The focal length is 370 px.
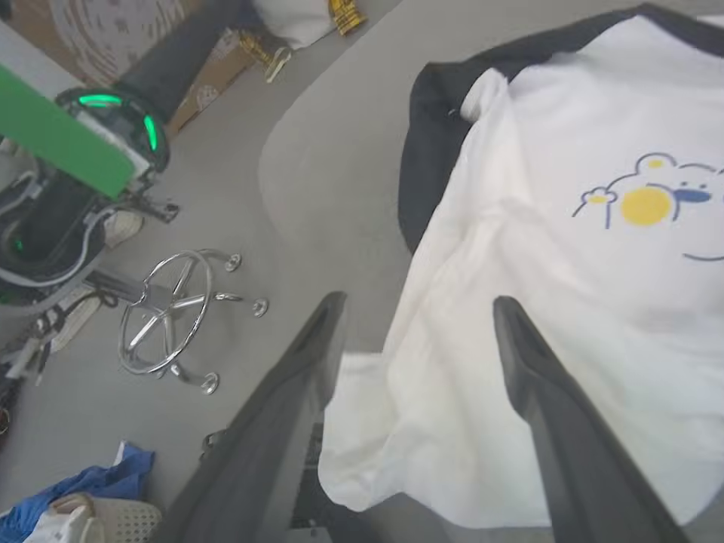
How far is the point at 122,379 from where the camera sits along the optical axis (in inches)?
44.30

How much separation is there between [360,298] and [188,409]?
806 mm

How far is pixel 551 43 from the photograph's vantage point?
216 mm

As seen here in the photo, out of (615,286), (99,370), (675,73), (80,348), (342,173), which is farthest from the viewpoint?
(80,348)

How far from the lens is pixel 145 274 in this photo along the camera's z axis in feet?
4.18

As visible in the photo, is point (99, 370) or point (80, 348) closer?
point (99, 370)

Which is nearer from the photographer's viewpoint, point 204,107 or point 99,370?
point 99,370

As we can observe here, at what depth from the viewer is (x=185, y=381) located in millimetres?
945

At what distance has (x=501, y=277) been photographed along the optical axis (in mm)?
194

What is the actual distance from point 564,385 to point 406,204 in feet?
0.67

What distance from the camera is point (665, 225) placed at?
17.1 centimetres

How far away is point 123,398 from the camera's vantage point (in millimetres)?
1089

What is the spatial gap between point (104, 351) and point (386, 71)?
1.29 metres

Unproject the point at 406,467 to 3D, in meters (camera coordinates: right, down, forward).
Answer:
(0.026, 0.113, 0.213)

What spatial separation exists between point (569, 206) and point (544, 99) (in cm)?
9.0

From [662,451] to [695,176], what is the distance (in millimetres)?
139

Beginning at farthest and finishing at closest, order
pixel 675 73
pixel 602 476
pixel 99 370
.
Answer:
pixel 99 370
pixel 675 73
pixel 602 476

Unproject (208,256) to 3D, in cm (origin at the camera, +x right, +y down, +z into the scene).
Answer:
(-42.9, -4.4, 111.3)

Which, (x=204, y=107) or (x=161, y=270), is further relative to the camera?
(x=204, y=107)

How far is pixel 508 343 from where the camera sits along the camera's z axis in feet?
0.28

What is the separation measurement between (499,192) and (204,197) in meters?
1.24

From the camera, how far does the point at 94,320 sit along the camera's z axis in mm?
1393

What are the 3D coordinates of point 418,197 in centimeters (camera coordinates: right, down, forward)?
(4.0, -5.1, 25.2)
